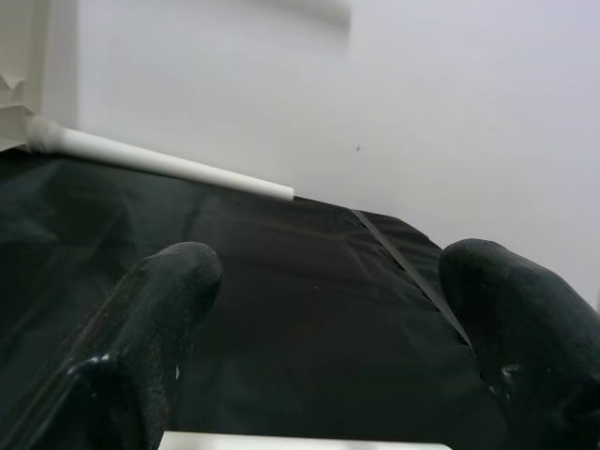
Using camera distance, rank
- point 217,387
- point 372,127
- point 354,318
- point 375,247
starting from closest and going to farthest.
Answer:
point 217,387 → point 354,318 → point 375,247 → point 372,127

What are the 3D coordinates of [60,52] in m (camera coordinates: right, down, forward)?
(-0.337, -0.236, 0.530)

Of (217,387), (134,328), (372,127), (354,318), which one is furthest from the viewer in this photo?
(372,127)

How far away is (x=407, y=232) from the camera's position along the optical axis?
0.612 meters

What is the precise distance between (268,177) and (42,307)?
0.441 meters

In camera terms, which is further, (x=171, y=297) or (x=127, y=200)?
(x=127, y=200)

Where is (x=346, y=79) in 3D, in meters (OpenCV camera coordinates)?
(0.076, -0.224, 0.601)

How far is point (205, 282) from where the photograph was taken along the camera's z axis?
8.7cm

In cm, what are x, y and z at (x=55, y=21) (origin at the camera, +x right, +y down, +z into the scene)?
(-33.4, -27.2, 51.6)

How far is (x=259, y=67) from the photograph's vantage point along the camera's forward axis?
0.576 m

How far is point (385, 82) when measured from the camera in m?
0.612

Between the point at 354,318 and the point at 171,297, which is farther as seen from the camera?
the point at 354,318

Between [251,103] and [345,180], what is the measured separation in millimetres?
203

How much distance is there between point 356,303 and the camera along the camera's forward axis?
356mm

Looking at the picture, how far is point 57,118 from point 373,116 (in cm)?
48.8

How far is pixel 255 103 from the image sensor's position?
0.594m

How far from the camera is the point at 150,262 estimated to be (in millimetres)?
79

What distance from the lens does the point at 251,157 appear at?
24.35 inches

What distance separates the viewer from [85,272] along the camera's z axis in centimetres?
26.9

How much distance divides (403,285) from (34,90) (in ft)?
1.727

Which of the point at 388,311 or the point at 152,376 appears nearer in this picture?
the point at 152,376

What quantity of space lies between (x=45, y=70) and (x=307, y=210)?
426 mm

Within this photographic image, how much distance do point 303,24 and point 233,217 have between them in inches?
12.49
